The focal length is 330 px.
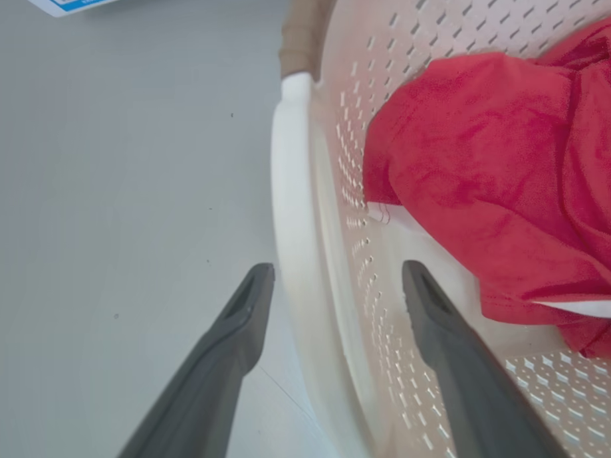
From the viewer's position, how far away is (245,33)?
0.783ft

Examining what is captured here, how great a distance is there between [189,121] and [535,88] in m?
0.228

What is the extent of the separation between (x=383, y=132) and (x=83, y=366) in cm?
28.8

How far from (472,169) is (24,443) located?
0.412 meters

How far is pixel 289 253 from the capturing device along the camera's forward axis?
0.260 feet

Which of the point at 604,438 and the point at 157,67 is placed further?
the point at 157,67

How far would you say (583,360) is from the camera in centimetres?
17.7

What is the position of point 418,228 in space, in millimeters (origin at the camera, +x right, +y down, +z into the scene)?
(75, 0, 211)

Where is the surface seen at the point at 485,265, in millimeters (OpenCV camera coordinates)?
(106, 22, 182)

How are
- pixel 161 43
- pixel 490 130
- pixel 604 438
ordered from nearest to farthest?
pixel 604 438 → pixel 490 130 → pixel 161 43

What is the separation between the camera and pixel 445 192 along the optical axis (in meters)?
0.190

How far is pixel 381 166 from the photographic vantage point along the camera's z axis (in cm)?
20.2

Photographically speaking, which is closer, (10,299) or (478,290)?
(478,290)

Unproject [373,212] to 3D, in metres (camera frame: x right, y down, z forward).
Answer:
(0.044, -0.011, 0.212)

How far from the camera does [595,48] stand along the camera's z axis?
15.0cm

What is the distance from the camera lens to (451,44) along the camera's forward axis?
163mm

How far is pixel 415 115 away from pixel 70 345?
0.309 meters

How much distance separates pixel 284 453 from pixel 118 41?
1.104ft

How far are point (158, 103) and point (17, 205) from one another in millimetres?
144

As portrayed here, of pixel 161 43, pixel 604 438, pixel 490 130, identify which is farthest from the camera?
pixel 161 43

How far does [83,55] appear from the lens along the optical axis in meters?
0.261

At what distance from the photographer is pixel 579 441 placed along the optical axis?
13.3cm

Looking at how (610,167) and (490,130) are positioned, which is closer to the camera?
(610,167)
